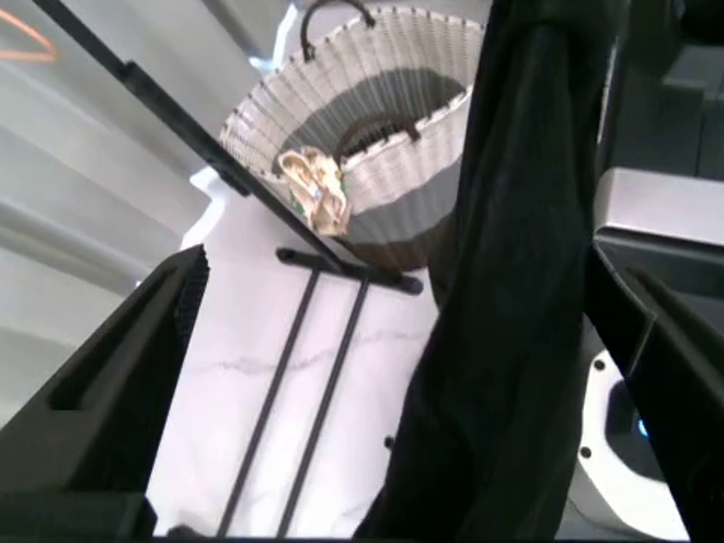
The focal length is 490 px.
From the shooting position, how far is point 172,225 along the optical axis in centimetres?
123.0

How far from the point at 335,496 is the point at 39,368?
2.247 feet

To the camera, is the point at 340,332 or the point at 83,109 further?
the point at 340,332

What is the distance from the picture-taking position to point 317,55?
3.104 ft

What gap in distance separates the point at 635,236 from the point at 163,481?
3.977 feet

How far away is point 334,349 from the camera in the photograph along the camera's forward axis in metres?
1.19

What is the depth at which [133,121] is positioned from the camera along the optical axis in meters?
1.07

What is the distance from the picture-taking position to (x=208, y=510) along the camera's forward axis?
1.14 m

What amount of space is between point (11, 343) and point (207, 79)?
0.76 meters

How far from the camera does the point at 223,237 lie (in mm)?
1393

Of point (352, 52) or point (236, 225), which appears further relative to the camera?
point (236, 225)

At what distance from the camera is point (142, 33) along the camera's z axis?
105.9 cm

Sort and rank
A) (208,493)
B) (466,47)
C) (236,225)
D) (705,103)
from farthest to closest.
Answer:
(236,225)
(208,493)
(466,47)
(705,103)

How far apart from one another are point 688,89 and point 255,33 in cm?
123.7

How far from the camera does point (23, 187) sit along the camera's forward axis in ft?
2.98

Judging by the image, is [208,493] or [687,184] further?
[208,493]

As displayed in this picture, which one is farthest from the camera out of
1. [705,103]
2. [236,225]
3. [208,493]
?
[236,225]

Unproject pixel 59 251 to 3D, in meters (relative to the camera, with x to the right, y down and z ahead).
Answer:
(-0.637, -0.042, 1.010)

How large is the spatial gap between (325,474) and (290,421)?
0.491 feet

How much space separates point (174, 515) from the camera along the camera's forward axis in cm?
115.4

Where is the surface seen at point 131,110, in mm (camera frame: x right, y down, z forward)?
(-509, -355, 1067)

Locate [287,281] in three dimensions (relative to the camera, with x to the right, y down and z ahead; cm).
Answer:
(-19.9, 2.8, 129.7)

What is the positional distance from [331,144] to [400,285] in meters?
0.37
